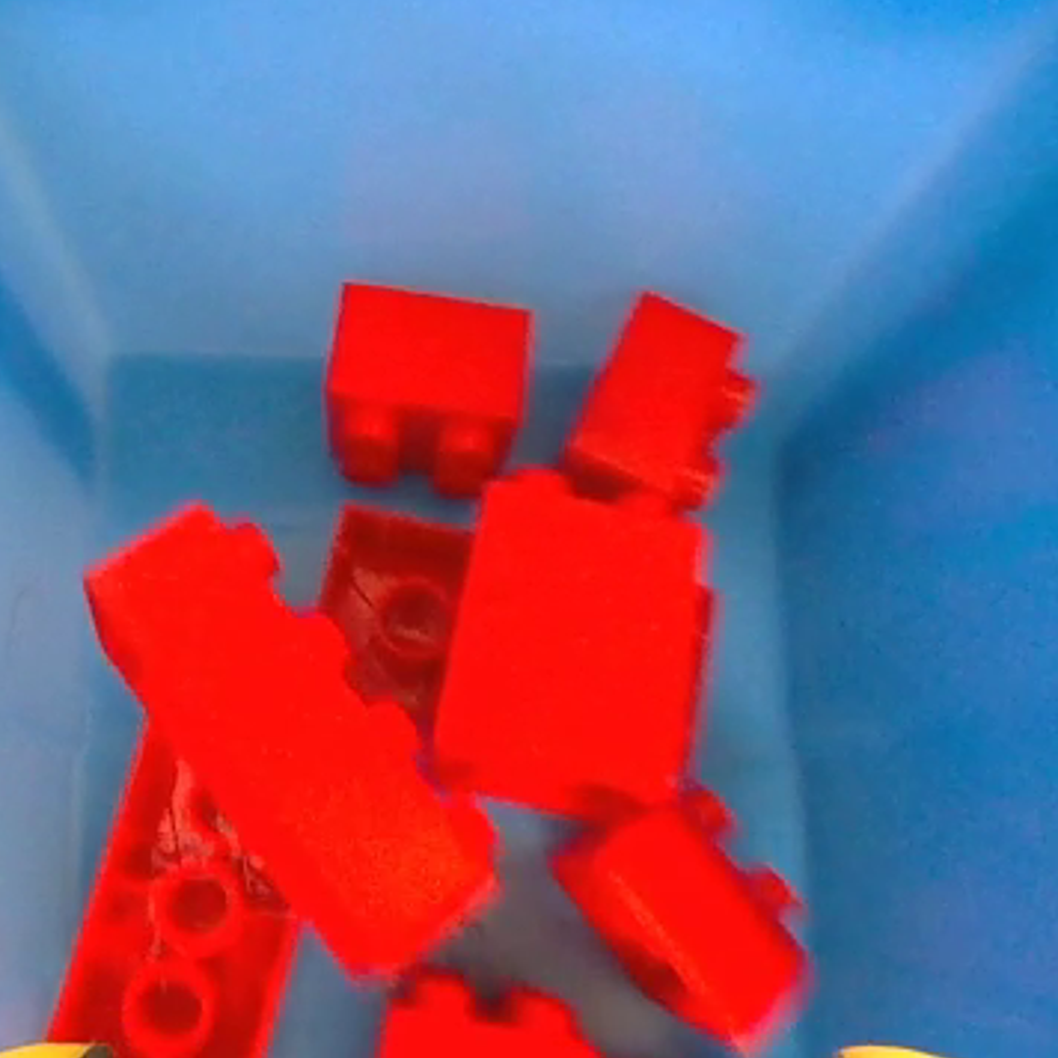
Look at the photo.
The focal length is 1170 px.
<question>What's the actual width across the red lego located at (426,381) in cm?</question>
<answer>~3.1 centimeters</answer>
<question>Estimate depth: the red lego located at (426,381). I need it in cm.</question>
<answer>~18.6 centimeters</answer>
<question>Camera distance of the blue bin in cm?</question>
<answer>~13.4 centimeters</answer>
